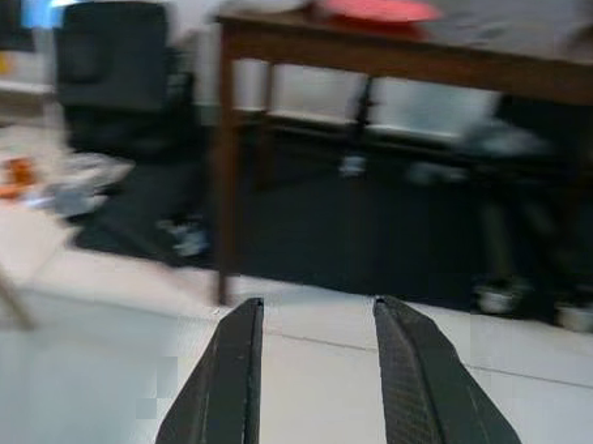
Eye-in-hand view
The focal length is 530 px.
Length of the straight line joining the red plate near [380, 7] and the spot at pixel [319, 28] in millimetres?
133
